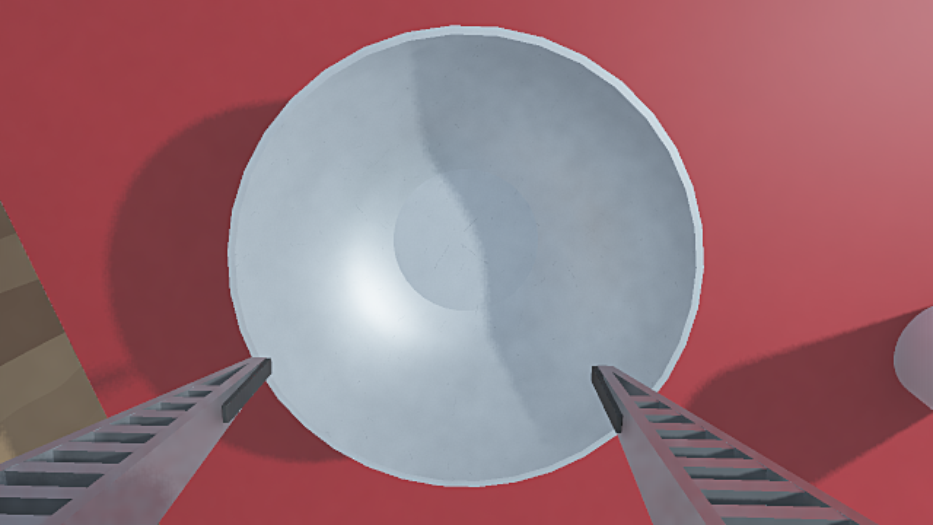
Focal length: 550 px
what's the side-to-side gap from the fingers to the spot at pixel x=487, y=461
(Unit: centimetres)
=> Right 1.7 centimetres
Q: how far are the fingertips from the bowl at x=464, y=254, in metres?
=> 0.170 metres
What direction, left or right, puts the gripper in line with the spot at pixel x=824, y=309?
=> Right
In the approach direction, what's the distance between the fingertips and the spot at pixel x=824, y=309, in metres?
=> 0.178 metres
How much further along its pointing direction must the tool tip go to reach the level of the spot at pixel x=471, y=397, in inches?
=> 5.6 inches
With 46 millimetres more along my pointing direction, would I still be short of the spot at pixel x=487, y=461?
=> Yes
